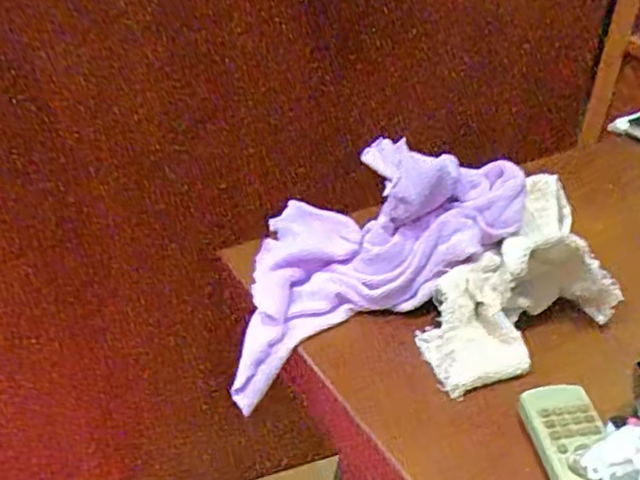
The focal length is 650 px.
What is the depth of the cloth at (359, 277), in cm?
45.9
